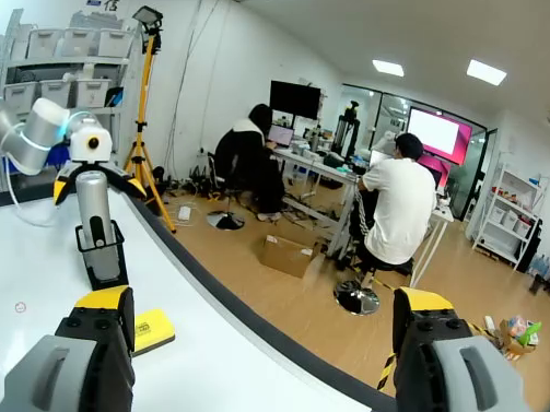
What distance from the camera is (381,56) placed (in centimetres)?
330.8

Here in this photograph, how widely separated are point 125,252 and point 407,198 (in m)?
1.28

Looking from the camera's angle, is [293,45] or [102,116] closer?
[102,116]

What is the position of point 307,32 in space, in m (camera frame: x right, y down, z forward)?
(0.618, -3.010, 3.162)

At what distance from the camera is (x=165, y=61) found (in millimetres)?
2063

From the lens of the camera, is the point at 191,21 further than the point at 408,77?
No

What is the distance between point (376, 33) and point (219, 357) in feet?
12.99

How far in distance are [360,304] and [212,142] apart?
2.73 metres

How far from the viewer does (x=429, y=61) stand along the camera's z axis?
2.69 m

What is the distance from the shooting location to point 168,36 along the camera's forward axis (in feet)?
6.32

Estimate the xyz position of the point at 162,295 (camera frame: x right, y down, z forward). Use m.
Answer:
(-0.189, 0.156, 0.338)

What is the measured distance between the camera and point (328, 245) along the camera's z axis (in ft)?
7.08

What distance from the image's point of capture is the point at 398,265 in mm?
1301

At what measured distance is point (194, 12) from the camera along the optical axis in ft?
6.47

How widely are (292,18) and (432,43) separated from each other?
2198mm

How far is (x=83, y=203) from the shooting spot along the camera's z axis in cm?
22.5
